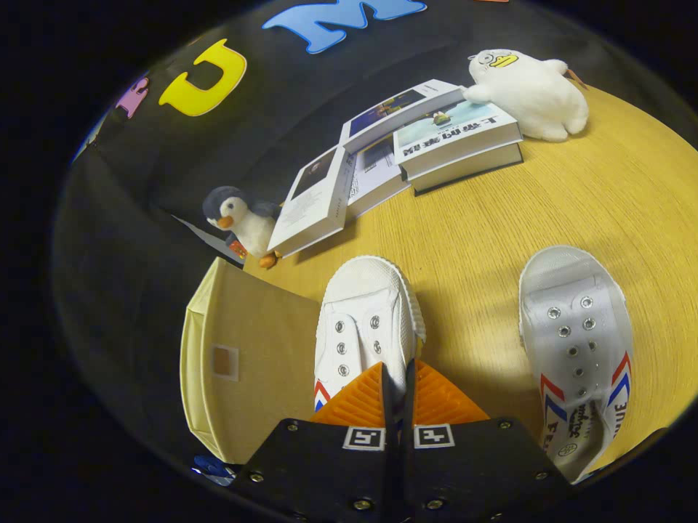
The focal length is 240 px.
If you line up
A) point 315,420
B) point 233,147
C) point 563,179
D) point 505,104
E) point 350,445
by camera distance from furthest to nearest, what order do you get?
point 233,147 → point 505,104 → point 563,179 → point 315,420 → point 350,445

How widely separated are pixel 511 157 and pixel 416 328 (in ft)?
0.911

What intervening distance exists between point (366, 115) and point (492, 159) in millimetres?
297

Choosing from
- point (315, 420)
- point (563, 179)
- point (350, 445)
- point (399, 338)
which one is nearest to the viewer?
point (350, 445)

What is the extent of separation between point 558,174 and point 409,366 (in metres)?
0.294

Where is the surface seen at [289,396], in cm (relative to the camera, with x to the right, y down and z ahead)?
(-7.5, 16.7, 21.8)

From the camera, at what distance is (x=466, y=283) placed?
222 mm

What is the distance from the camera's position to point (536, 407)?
0.114m

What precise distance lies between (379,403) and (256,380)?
0.559ft

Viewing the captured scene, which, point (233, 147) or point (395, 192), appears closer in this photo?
point (395, 192)

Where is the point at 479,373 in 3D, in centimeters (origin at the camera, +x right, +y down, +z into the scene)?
(11.2, 11.8, 16.9)

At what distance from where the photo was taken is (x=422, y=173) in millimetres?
286

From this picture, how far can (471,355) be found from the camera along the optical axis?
0.600 ft

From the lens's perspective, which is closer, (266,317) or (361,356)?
(361,356)

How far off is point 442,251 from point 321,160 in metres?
0.399

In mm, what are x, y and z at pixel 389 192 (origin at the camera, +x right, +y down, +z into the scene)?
(61, -129, 368)

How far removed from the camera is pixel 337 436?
0.198 feet

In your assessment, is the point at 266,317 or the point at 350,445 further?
the point at 266,317

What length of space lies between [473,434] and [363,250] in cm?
32.2

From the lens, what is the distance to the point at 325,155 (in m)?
0.515

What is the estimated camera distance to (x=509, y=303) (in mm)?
180

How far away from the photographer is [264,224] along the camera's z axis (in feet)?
1.687

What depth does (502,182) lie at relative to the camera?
0.241 m
